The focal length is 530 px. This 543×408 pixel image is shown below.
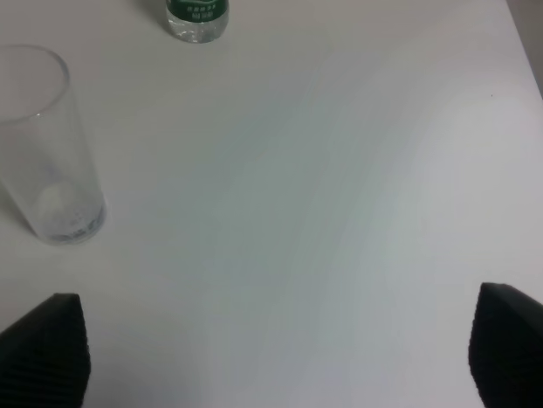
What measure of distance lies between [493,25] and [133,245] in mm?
441

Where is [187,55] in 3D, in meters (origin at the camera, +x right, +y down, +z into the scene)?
(-0.082, -0.145, 0.523)

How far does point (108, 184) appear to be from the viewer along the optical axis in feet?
1.382

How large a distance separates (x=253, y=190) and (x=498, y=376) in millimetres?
326

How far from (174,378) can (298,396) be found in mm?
77

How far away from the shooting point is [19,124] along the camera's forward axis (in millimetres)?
281

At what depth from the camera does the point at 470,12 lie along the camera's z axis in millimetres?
584

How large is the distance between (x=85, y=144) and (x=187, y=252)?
10.3 cm

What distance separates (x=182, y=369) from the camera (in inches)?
13.11

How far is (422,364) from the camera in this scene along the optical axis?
34.1 centimetres

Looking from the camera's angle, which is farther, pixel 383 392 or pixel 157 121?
pixel 157 121

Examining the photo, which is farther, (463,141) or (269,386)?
(463,141)

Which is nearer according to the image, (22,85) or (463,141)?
(22,85)

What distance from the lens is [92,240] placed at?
0.389m

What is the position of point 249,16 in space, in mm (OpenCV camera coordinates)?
(-24, -199, 567)

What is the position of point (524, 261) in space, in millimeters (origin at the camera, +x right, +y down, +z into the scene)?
(184, 42, 391)

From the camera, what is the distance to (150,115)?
1.541 feet

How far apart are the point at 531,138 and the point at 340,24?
8.84 inches

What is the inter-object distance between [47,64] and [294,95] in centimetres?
23.4

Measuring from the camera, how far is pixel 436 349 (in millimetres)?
348

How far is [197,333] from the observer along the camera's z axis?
348mm
